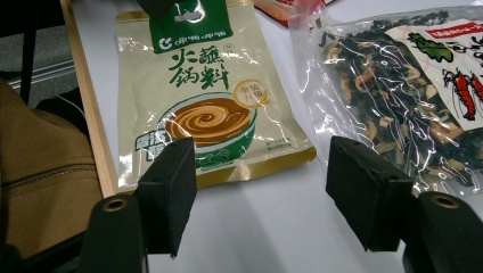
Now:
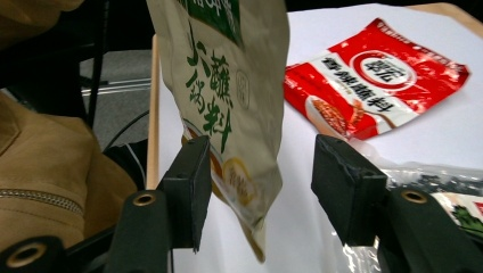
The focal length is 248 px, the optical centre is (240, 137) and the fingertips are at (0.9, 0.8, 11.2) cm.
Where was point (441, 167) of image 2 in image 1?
[389, 14]
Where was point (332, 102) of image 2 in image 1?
out of view
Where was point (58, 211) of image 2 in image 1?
out of view
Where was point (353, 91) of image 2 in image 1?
out of view
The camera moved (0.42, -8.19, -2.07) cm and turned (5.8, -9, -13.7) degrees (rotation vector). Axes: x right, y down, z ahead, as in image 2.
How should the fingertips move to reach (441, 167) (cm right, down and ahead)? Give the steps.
In image 1: (389, 14)
Lens distortion: small
Without the rotation = (389, 14) rotated by (-5.8, 9, 13.7) degrees = (466, 77)
Shift in y = 77 - 167 = -90 px
Pixels from centre = 77 - 137 = -60 px
Depth = (focal length × move down - pixels from centre × move ahead) / shift = (248 × (-8.19) - (-60) × (-2.07)) / (-90) = (-2031.12 - 124.2) / (-90) = -2155.32 / (-90) = 23.9 cm
Right of the camera ≈ 19.6 cm
Down from the camera ≈ 3.0 cm
From the fingertips = (right, down, depth) - fingertips = (19.6, 3.0, 23.9) - (0.9, 0.8, 11.2) = (18.7, 2.2, 12.7) cm
Would the fingertips close on that exact spot? no
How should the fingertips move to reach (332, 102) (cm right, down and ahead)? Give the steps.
In image 1: out of view, so can't triangulate
Depth by eye ≈ 28.3 cm
Right of the camera = (x - centre x) × depth / focal length = (332 - 240) × 28.3 / 248 = 10.5 cm
Down from the camera = (y - centre y) × depth / focal length = (102 - 137) × 28.3 / 248 = -4.0 cm
From the fingertips = (right, down, depth) - fingertips = (10.5, -4.0, 28.3) - (0.9, 0.8, 11.2) = (9.6, -4.8, 17.1) cm
Would the fingertips close on that exact spot? no
